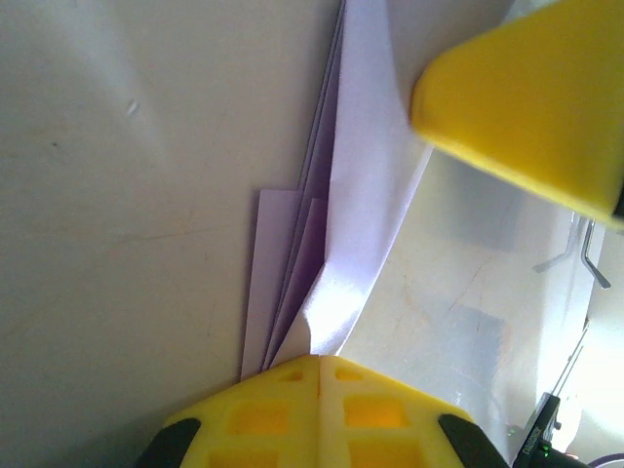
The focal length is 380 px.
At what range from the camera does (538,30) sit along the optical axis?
6.0 centimetres

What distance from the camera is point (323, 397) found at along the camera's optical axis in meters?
0.07

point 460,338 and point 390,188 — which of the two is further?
point 460,338

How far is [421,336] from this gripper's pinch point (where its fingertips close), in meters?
0.06

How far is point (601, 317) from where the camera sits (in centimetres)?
58.2

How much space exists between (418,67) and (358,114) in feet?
0.10

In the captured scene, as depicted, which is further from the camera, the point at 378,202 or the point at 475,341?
the point at 475,341

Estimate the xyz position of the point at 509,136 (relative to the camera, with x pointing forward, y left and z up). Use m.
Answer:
(0.066, -0.034, 0.017)

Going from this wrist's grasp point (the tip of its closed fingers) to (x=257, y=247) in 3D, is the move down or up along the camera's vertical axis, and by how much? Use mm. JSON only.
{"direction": "up", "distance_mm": 32}

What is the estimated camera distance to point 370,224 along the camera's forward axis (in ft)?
0.32

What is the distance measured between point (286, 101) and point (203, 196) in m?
0.03

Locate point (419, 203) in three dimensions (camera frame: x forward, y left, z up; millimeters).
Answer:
(121, -34, 10)

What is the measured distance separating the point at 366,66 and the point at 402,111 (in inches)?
0.70

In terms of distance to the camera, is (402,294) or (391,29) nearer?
(391,29)

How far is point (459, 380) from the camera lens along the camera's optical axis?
185 millimetres

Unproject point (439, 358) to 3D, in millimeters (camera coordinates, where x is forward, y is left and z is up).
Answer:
(159, -53, -52)

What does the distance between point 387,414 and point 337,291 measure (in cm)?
3.2

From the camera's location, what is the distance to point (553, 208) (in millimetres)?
259

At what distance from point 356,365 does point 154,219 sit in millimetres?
52

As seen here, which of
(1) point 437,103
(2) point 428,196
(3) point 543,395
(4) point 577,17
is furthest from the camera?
(3) point 543,395

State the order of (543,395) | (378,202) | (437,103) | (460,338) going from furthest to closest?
(543,395)
(460,338)
(378,202)
(437,103)

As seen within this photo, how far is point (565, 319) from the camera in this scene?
1.323 feet

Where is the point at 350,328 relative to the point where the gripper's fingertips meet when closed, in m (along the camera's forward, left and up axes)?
(0.009, -0.009, 0.010)

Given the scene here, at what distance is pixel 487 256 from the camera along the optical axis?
0.586 feet

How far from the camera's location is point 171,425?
0.200ft

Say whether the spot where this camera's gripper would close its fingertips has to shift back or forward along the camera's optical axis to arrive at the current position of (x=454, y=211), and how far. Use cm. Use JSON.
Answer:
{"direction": "forward", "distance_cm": 4.8}

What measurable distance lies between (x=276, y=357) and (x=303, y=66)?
2.41 inches
